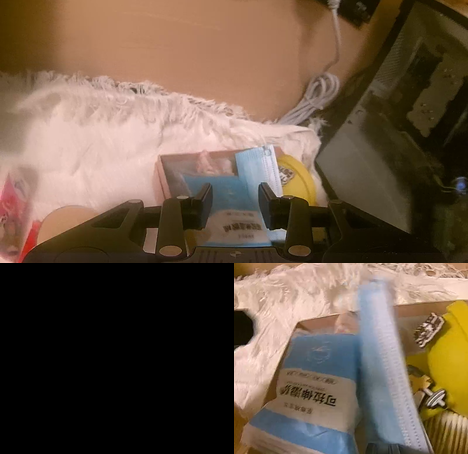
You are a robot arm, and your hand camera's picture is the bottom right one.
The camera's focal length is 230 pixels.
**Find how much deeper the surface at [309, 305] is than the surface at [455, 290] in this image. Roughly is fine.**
64 millimeters.

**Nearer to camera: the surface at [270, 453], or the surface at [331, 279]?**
The surface at [270, 453].

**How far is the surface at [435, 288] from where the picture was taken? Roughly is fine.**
274 millimeters.

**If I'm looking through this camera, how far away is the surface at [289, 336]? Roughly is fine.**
349 millimeters.

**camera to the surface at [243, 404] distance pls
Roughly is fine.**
300 millimeters.

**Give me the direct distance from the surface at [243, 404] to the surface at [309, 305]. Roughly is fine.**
164 millimeters.

